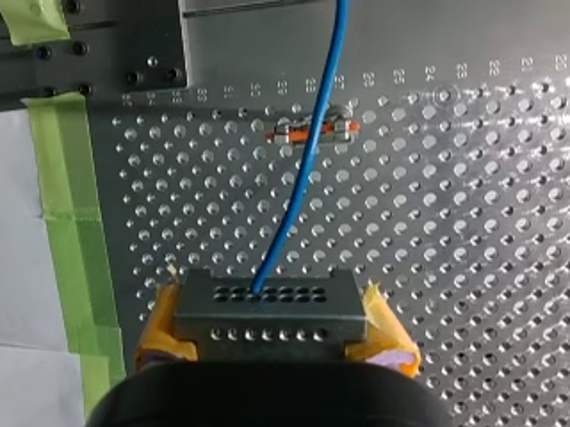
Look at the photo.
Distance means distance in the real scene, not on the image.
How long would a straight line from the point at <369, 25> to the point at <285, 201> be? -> 13.4 cm
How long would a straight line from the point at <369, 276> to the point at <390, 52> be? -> 16.0 cm
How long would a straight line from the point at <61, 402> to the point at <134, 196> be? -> 21.2 cm
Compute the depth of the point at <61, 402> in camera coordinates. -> 47.7 cm
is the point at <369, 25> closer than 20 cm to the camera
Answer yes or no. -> No
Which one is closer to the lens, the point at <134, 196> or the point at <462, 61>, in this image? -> The point at <462, 61>
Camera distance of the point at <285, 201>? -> 40.2 cm
